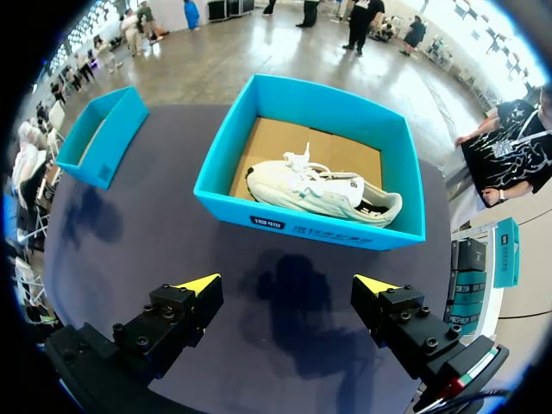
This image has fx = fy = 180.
(1) What's the camera's distance to the spot at (172,221)? In cm, please.
Solution: 34.2 centimeters
(2) What distance is the spot at (371,86) from the camera at? In cm, please.
Solution: 183.2 centimeters
(3) If I'm looking through this camera, how far away is the spot at (191,195)? In cm, please.
Solution: 36.3 centimeters
(4) The spot at (200,253) nearer to the lens than the spot at (145,148)? Reply YES or NO.
Solution: YES
